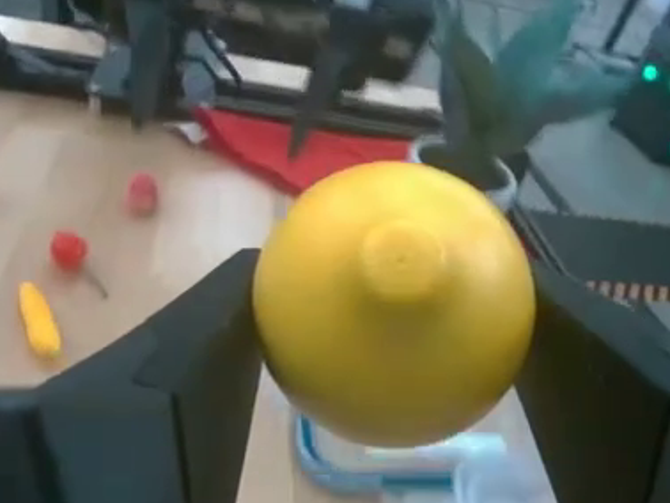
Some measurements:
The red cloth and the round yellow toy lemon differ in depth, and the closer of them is the round yellow toy lemon.
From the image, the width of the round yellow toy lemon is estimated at 0.04 metres.
